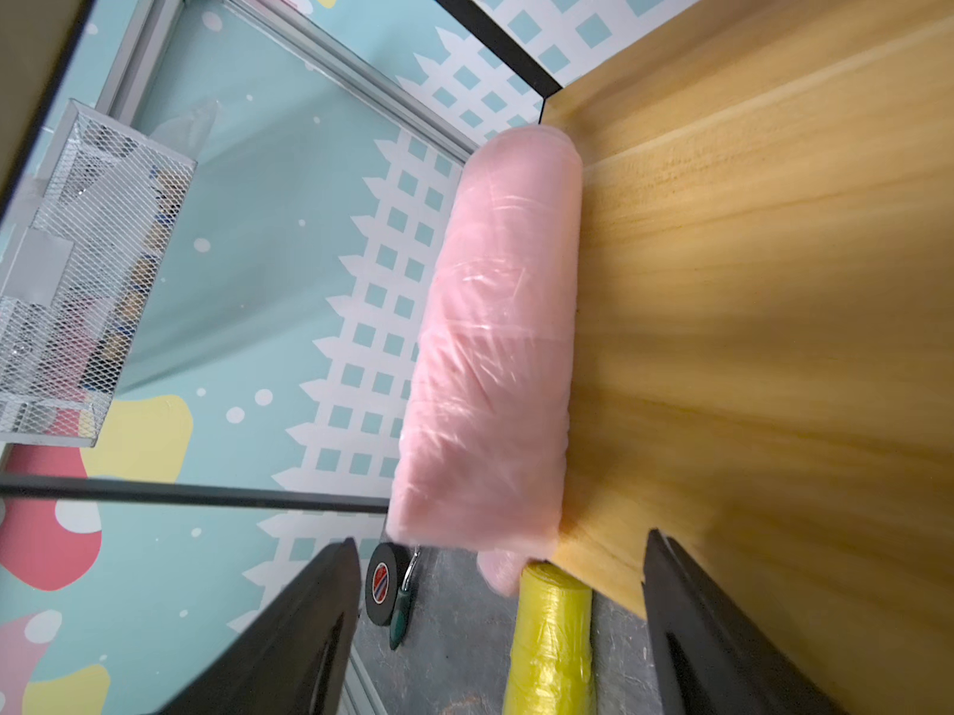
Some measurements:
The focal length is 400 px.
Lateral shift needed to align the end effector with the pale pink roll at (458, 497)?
left: 0.5 inches

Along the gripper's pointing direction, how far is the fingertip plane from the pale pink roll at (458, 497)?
1.0 inches

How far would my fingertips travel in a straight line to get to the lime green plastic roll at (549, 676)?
9.6 inches

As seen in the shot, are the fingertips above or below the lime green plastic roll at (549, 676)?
above

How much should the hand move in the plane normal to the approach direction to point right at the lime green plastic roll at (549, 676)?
right: 1.4 inches and down: 8.8 inches

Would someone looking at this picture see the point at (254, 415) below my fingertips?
no

